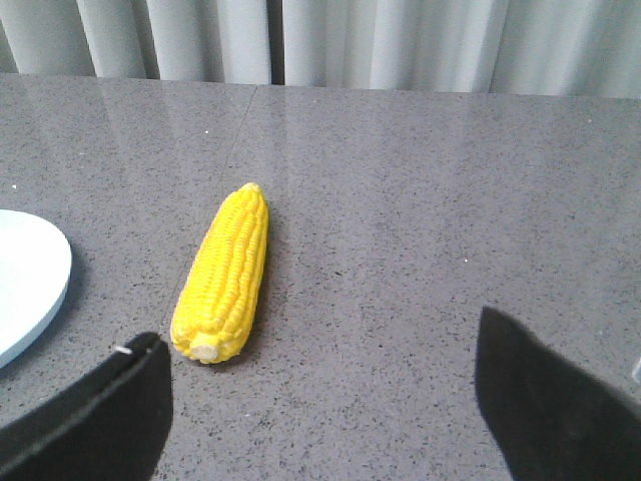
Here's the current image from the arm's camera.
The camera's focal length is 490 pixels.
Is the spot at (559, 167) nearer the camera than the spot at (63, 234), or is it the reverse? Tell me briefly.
The spot at (63, 234), it seems.
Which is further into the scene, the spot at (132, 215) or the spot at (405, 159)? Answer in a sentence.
The farther one is the spot at (405, 159).
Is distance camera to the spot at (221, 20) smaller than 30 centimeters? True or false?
false
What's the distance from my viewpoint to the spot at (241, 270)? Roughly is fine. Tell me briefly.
33 centimeters, roughly.
